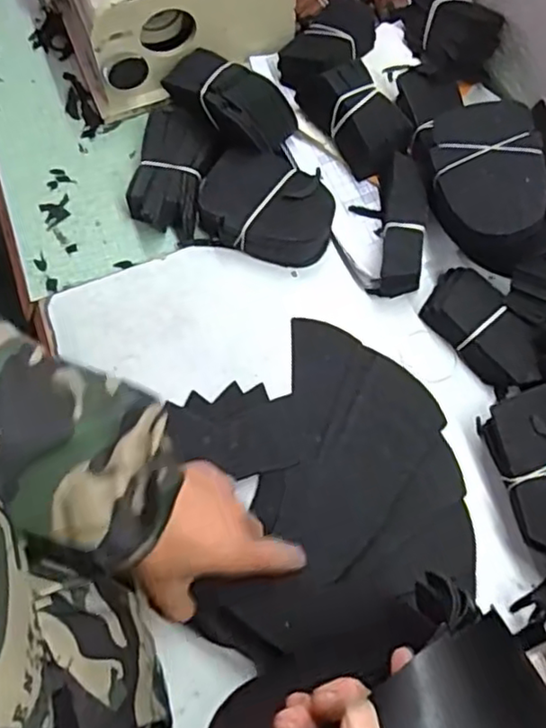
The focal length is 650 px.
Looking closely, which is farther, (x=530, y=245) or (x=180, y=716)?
(x=530, y=245)

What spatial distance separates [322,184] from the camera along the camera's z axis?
23.65 inches

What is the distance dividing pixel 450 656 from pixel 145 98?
591 mm

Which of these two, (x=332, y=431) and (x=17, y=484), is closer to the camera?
(x=17, y=484)

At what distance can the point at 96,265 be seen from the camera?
0.628m

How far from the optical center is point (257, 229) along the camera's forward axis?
59.2 cm

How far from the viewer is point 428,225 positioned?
609mm

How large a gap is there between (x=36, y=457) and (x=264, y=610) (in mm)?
206

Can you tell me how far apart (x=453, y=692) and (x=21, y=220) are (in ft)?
1.801

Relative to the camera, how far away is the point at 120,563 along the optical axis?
415mm

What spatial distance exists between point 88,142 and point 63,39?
151 mm

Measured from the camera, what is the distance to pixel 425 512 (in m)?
0.555

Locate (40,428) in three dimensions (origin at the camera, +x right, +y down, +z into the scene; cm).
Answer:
(-13.3, 3.3, 38.6)

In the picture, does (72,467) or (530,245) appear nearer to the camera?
(72,467)

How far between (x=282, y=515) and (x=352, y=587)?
0.072 meters

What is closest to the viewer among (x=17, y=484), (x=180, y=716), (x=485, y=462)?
(x=17, y=484)

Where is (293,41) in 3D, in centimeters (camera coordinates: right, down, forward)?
(2.3, -36.1, 66.7)

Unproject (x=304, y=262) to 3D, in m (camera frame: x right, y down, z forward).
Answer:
(0.031, -0.102, 0.616)

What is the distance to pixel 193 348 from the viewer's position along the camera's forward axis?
600mm

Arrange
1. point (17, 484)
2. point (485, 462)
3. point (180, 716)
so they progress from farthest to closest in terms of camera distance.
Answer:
1. point (485, 462)
2. point (180, 716)
3. point (17, 484)

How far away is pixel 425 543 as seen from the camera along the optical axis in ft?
1.792

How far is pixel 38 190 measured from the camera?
0.649 meters

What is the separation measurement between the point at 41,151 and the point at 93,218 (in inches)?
4.33
